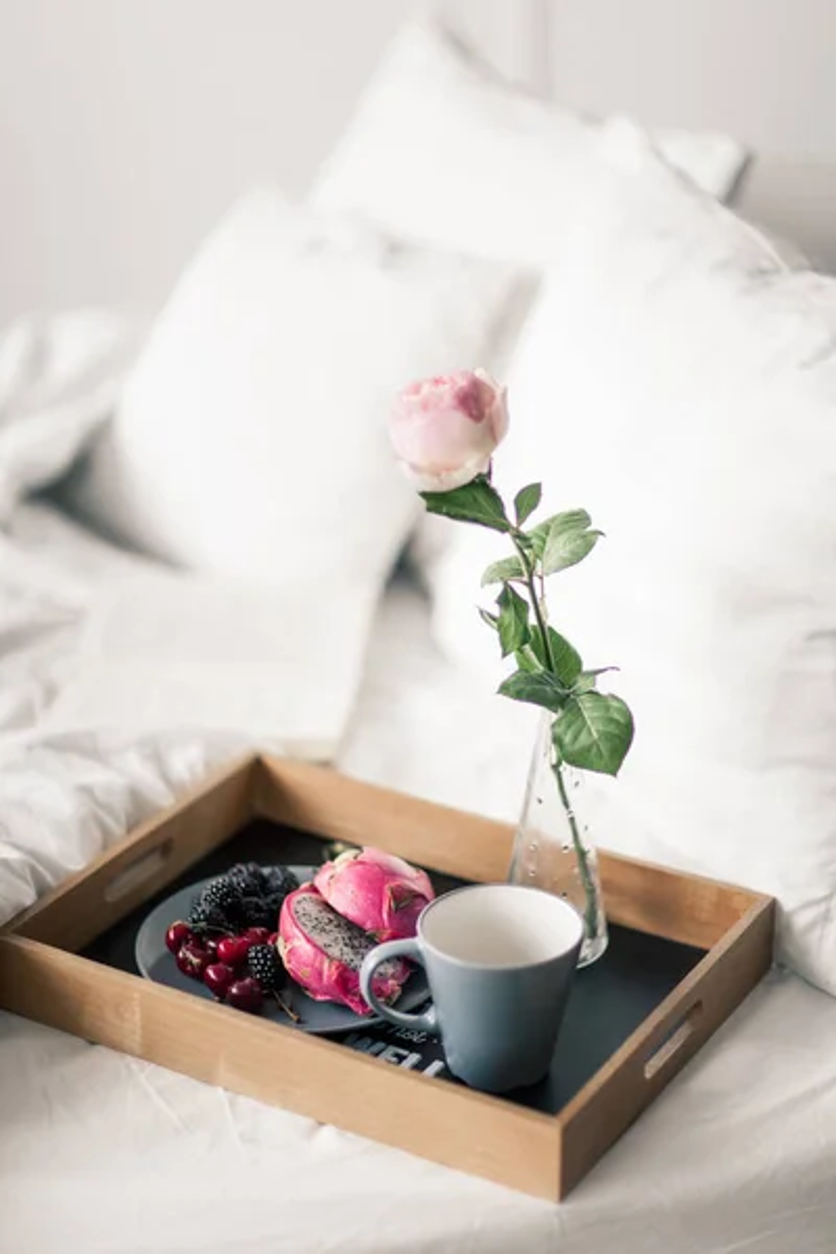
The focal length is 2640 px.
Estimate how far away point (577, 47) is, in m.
2.512
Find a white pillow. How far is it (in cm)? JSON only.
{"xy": [283, 402], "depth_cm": 211.2}
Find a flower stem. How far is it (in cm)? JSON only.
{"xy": [559, 763], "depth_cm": 155.2}
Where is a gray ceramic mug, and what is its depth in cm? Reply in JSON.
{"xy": [490, 979], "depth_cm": 141.9}
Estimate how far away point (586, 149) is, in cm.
214.9
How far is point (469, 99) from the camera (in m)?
2.259
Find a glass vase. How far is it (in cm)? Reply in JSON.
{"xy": [559, 843], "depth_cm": 160.0}
